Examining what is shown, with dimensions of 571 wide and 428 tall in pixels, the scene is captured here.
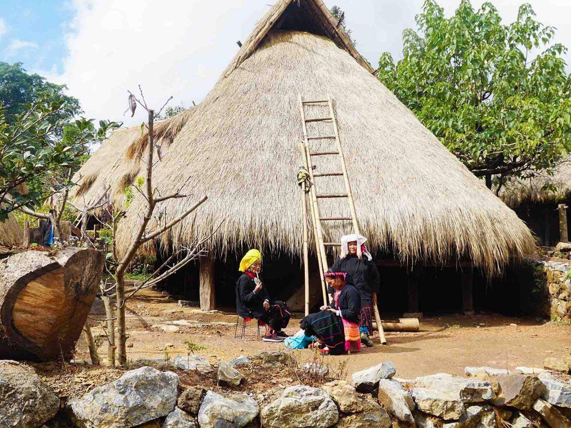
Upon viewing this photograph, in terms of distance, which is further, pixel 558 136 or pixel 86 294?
pixel 558 136

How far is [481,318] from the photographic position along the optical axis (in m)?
8.97

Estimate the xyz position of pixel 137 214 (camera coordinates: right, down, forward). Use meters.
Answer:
(-2.26, 0.00, 8.77)

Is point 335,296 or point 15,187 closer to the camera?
point 15,187

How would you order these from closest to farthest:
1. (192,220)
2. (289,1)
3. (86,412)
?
(86,412) → (192,220) → (289,1)

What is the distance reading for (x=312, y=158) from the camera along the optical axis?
8983 mm

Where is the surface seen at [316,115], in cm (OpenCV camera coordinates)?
(52, -165, 976)

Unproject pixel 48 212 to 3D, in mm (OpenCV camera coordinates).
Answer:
(-1790, -13, 4321)

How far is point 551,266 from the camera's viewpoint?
27.9ft

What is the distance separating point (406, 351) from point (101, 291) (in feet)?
10.8

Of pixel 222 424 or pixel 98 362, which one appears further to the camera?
pixel 98 362

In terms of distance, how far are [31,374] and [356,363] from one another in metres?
2.99

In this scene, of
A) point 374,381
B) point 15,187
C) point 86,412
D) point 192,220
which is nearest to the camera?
point 86,412

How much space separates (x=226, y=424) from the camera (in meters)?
3.20

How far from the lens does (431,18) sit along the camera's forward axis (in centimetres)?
1325

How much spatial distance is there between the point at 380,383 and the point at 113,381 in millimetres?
1681

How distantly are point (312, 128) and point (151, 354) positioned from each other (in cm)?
522

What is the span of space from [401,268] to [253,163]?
9.84ft

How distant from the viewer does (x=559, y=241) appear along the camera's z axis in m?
17.1

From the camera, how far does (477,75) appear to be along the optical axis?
12.4m

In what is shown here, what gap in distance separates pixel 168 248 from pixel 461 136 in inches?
264

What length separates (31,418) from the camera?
9.97ft

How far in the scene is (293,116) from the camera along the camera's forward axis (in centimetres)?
968
